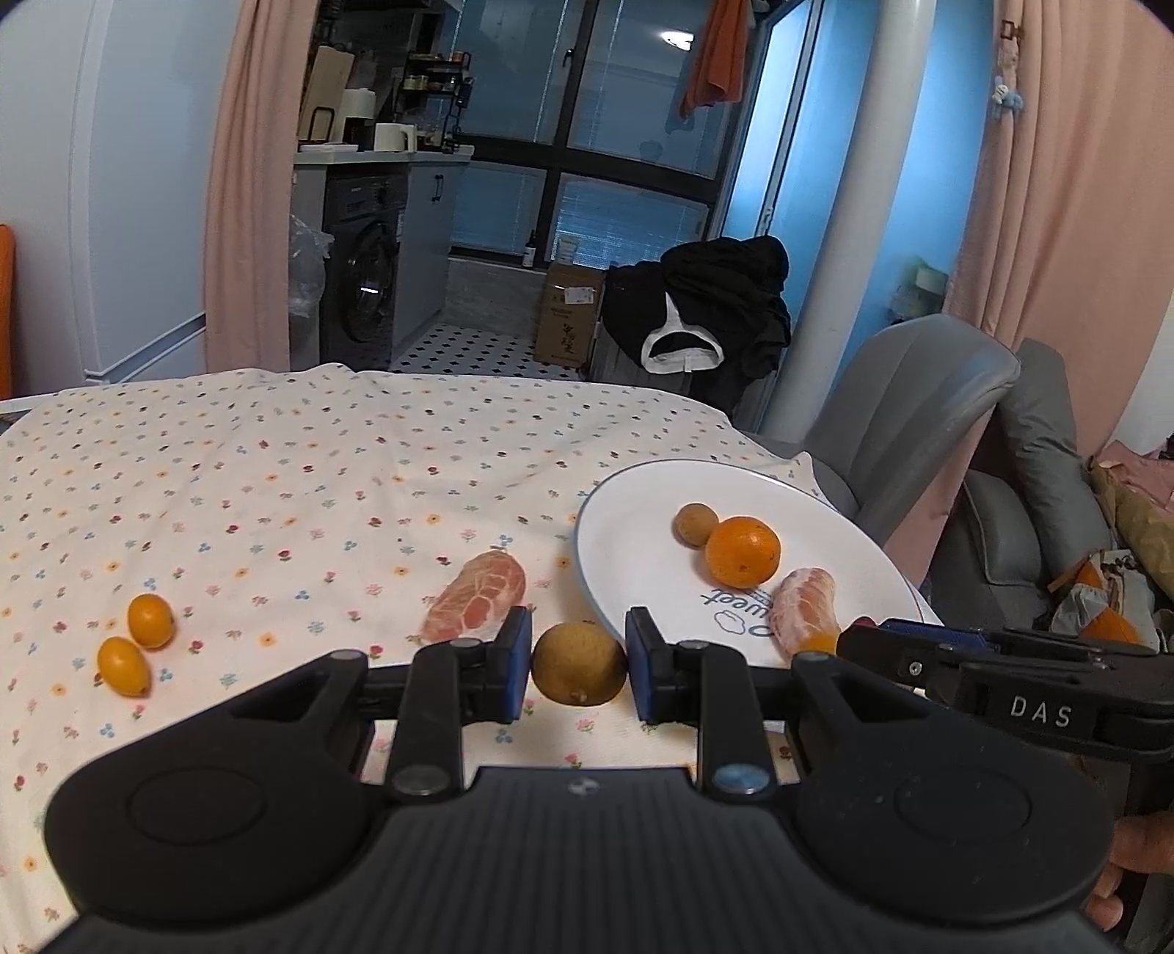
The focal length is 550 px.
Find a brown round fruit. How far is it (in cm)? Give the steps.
Pixel: (578, 663)
Edges: (579, 623), (579, 707)
Span in pixels = 707 - 623 = 84 px
Real span ~ 2.2 cm
Depth = focal length * real span / span in pixels = 550 * 2.2 / 84 = 14.4 cm
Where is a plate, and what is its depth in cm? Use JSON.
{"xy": [632, 544], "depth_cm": 31.1}
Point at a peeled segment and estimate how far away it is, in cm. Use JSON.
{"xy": [806, 611], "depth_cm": 27.4}
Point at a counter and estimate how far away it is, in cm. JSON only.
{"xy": [294, 485], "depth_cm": 31.4}
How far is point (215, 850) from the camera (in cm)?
3.9
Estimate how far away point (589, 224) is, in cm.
254.0
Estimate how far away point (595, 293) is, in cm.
235.7
